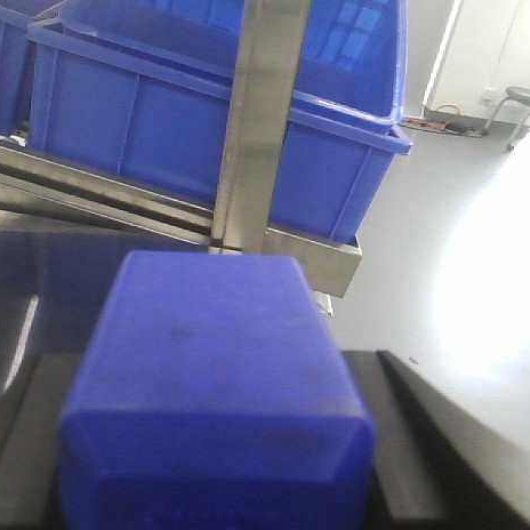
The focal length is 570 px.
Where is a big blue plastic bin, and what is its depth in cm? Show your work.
Pixel: (214, 410)
Edge pixels: (71, 391), (356, 391)
Apparent size = 356 - 71 = 285 px
True size ≈ 3.7 cm
Distance from the camera = focal length * true size / apparent size = 570 * 3.7 / 285 = 7.4 cm
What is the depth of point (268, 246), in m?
0.717
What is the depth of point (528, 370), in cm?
174.3
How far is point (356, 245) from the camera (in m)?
0.730
